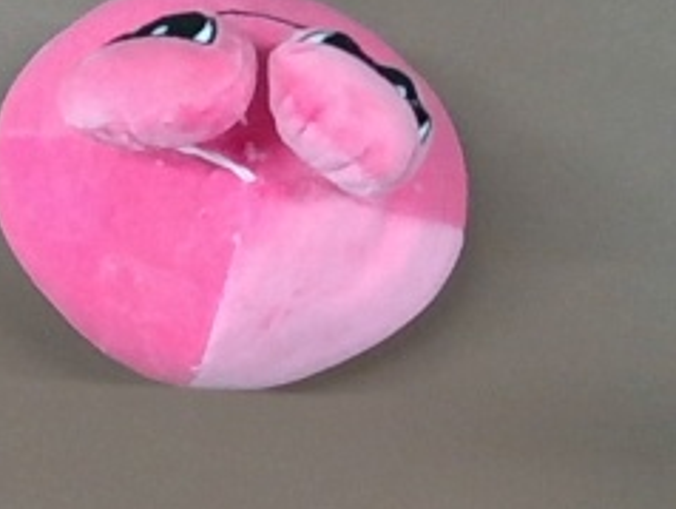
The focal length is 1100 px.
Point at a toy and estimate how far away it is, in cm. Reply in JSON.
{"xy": [231, 183], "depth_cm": 36.9}
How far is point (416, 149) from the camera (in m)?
0.330
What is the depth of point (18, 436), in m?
0.533
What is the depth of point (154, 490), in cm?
53.3
